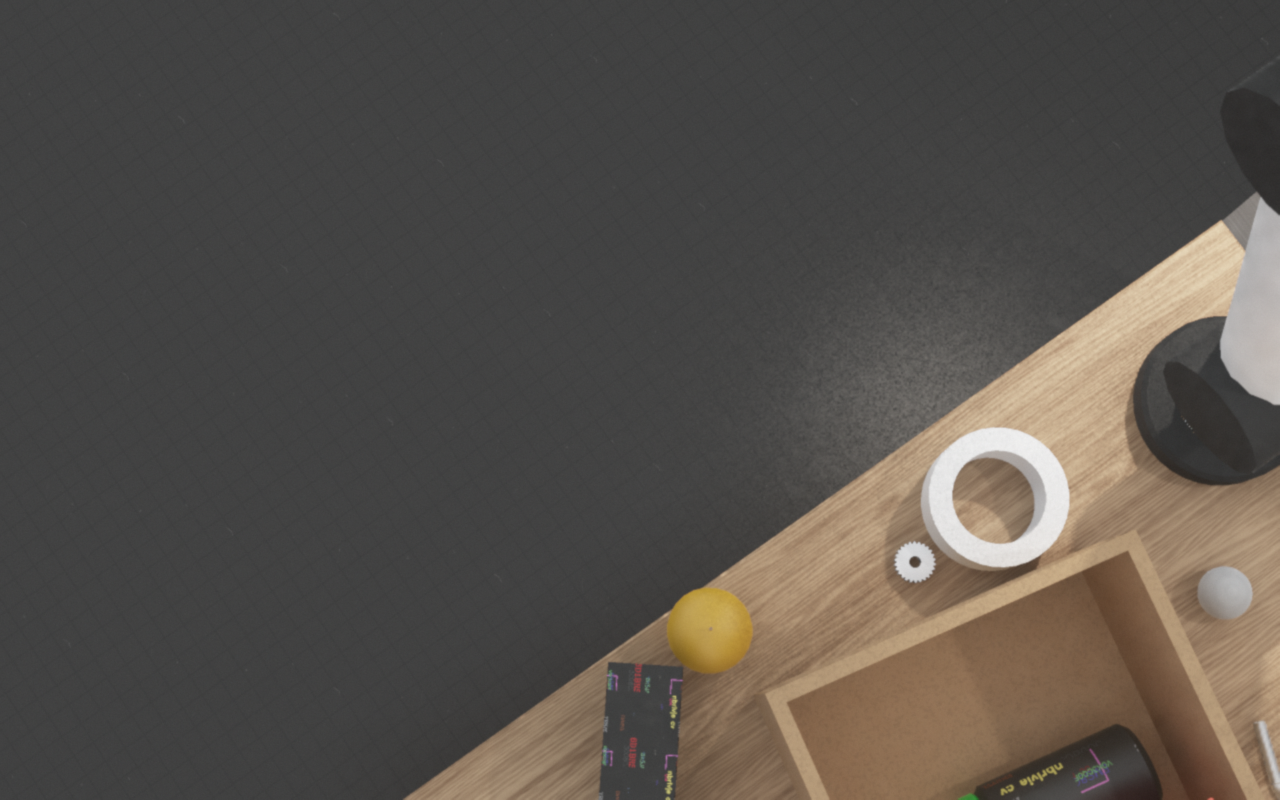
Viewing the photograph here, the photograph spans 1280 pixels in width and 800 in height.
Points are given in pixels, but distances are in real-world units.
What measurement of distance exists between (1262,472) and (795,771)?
463 millimetres

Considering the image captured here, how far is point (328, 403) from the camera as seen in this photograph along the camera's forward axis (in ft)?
7.626

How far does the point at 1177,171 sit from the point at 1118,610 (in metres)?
0.979

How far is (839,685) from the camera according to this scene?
158.5cm

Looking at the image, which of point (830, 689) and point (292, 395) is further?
point (292, 395)

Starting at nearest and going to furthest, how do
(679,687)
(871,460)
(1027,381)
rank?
1. (679,687)
2. (1027,381)
3. (871,460)

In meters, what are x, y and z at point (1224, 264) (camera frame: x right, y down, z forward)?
(0.493, -0.114, 1.640)

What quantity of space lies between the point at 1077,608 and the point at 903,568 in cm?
14.7

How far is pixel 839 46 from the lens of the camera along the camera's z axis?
2.390 meters

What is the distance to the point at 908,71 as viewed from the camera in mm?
2384

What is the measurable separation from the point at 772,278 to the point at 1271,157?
1.244m

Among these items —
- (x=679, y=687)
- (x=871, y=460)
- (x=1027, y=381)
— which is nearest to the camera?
(x=679, y=687)

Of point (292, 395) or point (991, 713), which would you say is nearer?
point (991, 713)

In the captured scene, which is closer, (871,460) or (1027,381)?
(1027,381)

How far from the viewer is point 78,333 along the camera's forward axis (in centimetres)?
234.0

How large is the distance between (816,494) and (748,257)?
0.298 m

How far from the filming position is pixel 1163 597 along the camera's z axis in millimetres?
1428

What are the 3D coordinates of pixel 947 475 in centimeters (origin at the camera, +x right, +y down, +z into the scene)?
(24.8, 6.1, 156.6)

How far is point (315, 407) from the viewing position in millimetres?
2324

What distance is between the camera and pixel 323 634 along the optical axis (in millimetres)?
2282

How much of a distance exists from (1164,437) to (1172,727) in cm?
23.4

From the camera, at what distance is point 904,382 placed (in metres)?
2.324

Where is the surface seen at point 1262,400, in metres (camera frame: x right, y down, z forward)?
(0.457, 0.000, 1.426)
